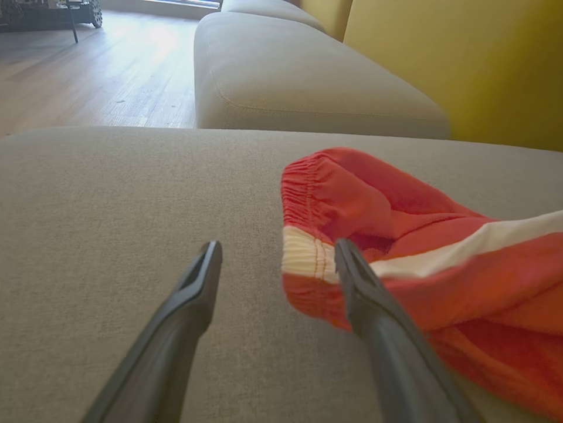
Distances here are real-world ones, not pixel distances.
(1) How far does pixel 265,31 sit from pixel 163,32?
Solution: 163.1 centimeters
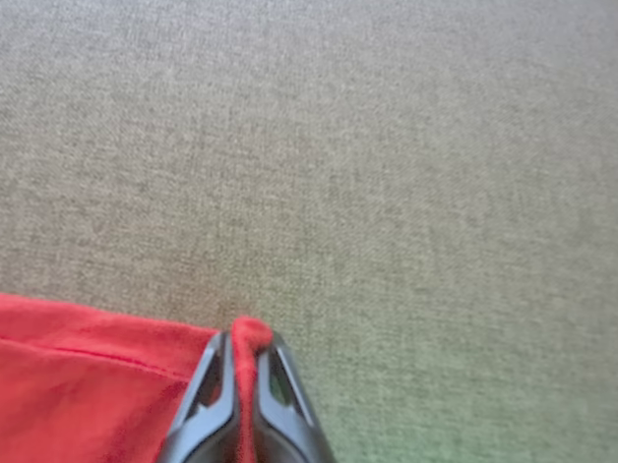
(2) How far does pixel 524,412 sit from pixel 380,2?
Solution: 13.5 centimeters
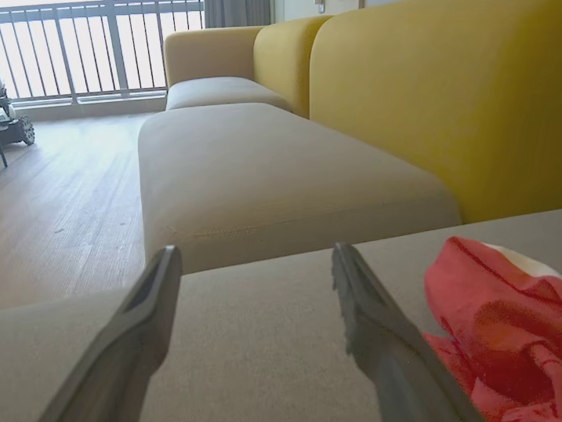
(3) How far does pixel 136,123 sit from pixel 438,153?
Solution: 235.9 centimeters
